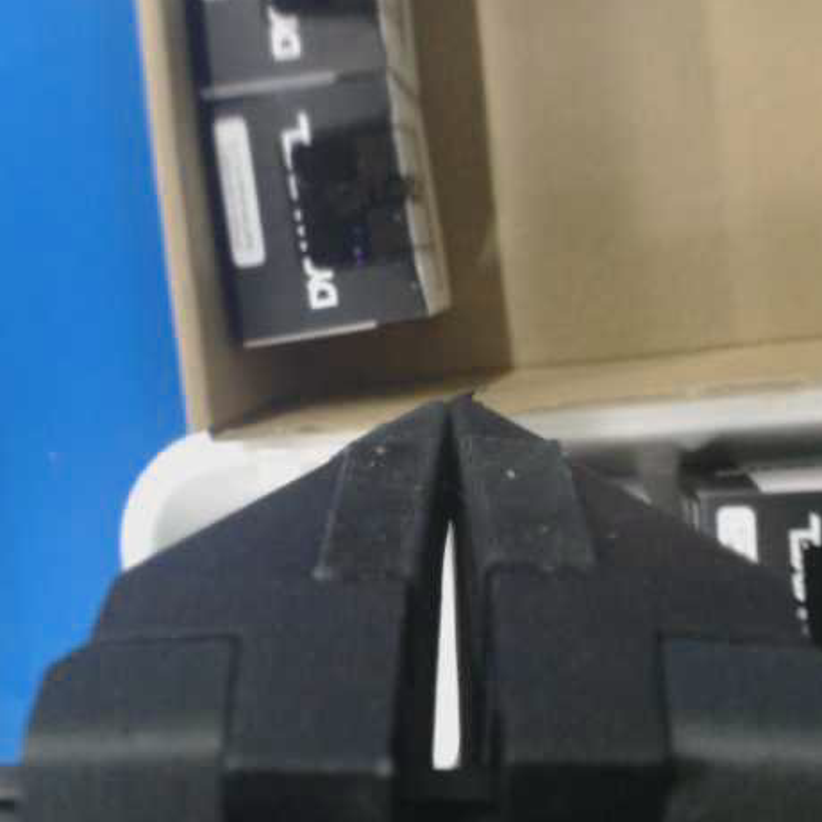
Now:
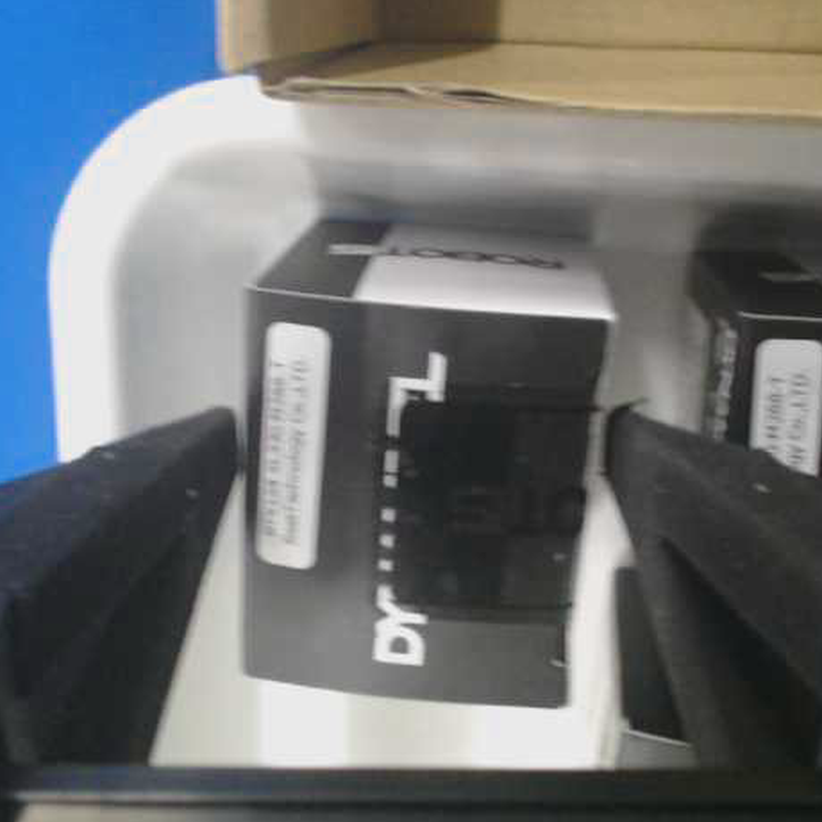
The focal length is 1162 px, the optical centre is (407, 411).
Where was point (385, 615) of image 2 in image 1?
hidden
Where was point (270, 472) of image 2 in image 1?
hidden
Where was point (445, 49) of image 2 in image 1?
[322, 396]
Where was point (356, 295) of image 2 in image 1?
hidden
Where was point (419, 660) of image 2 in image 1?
hidden
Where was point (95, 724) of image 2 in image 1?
on the gripper
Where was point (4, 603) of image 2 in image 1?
on the gripper
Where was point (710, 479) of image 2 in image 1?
on the gripper
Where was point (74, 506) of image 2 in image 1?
on the gripper
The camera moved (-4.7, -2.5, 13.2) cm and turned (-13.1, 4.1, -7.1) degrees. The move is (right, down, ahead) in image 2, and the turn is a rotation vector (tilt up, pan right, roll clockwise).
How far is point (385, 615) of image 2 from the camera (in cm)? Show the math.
Match in image 1: hidden, so can't triangulate
Depth: about 16.1 cm
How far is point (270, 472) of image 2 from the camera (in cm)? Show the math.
Match in image 1: hidden, so can't triangulate
Depth: about 15.7 cm
